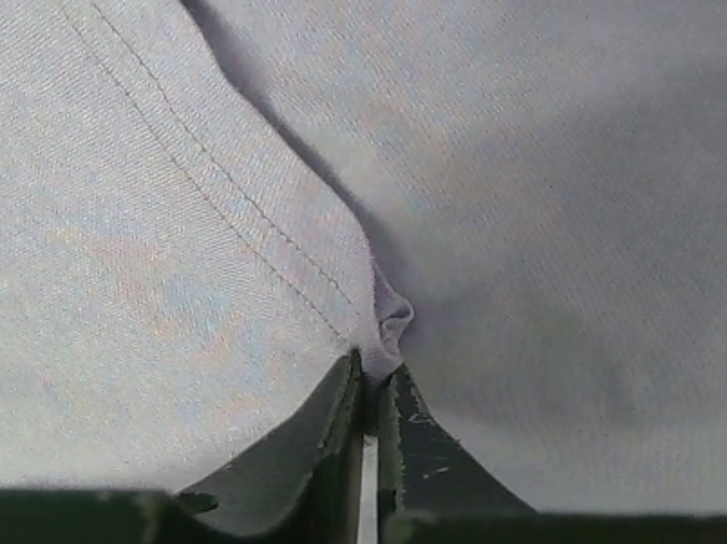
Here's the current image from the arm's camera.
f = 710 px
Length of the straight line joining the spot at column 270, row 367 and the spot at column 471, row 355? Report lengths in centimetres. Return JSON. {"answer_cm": 4.4}
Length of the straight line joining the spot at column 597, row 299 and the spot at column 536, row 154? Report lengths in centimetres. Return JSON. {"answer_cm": 3.2}
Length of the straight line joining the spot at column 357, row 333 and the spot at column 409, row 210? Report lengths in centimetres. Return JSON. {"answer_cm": 2.8}
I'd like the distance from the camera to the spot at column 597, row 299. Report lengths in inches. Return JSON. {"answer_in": 5.5}
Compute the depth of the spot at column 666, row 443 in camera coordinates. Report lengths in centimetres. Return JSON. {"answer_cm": 14.8}
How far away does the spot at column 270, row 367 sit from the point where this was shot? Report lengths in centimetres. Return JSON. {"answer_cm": 15.5}
